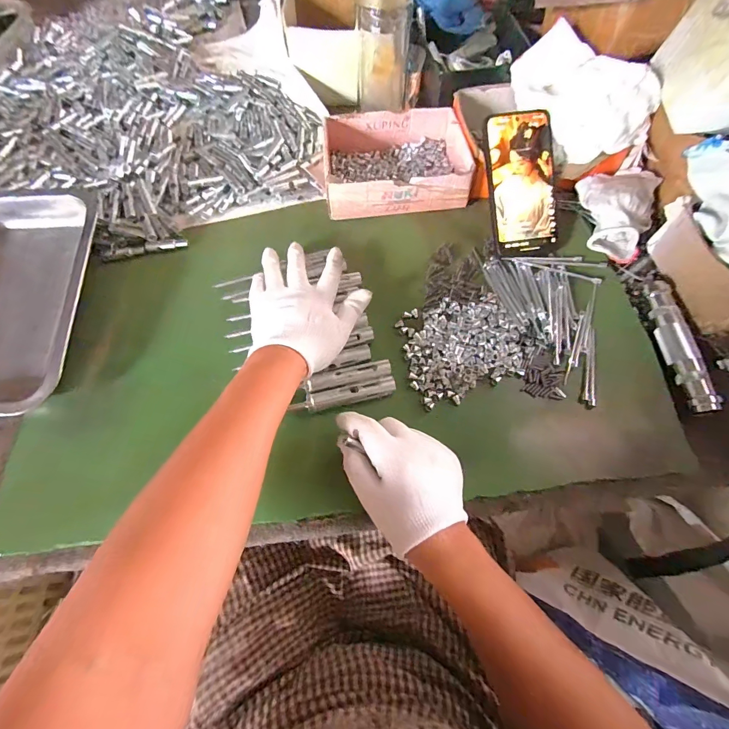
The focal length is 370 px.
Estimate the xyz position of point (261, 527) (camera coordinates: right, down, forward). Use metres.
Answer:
(-0.091, 0.143, 0.330)

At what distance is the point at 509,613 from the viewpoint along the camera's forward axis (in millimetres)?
280

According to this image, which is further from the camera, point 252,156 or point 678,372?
point 252,156

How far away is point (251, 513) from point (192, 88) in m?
0.63

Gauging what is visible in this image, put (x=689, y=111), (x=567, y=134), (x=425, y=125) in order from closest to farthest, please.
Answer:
1. (x=689, y=111)
2. (x=567, y=134)
3. (x=425, y=125)

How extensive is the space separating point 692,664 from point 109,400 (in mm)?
645

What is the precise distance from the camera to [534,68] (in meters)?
0.45

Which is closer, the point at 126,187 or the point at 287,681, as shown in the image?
the point at 287,681

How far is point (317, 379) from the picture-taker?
0.37m

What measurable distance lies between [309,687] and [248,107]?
0.72 metres

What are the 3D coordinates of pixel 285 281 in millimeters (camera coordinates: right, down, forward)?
(-84, -88, 398)

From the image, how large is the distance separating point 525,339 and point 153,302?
0.42 meters

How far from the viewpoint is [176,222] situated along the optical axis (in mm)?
470

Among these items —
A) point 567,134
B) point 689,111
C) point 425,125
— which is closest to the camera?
point 689,111

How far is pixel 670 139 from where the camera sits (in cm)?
41.5

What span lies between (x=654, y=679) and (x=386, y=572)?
28.3 centimetres

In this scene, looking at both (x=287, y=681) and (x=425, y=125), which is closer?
(x=287, y=681)

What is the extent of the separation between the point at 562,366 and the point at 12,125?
793mm

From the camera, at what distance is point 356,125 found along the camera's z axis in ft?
1.62

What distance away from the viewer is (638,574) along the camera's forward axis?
477 mm

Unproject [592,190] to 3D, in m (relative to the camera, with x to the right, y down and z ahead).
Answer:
(0.265, -0.203, 0.439)

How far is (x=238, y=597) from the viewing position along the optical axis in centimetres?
43.0

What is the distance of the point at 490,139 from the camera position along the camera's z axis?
42.4cm
